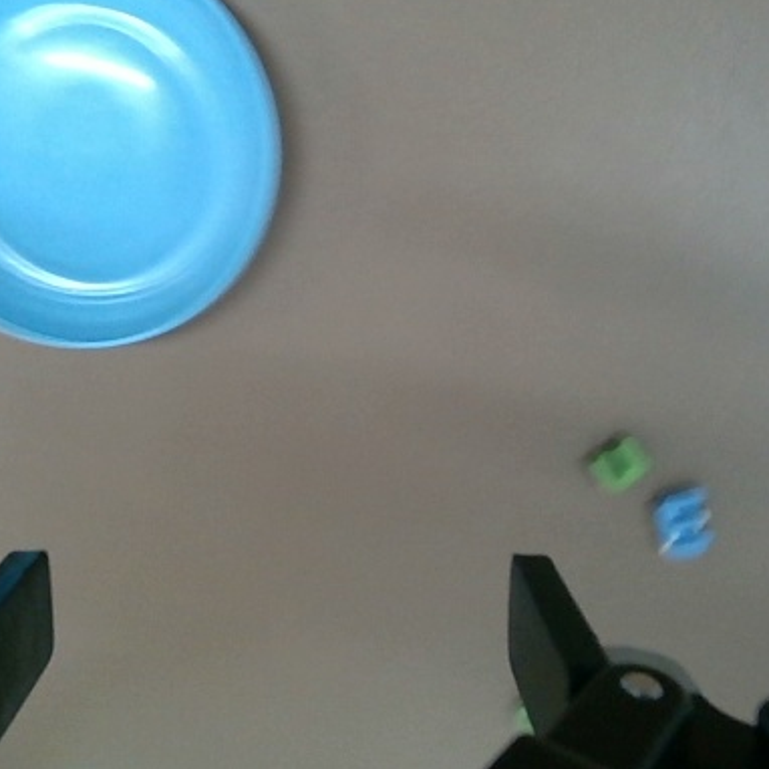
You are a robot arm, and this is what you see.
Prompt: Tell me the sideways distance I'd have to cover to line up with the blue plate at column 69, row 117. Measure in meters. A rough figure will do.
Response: Left by 0.12 meters

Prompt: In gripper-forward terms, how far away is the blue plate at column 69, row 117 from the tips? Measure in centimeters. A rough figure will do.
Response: 24 centimeters

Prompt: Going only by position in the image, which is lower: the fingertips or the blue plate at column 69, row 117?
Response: The fingertips

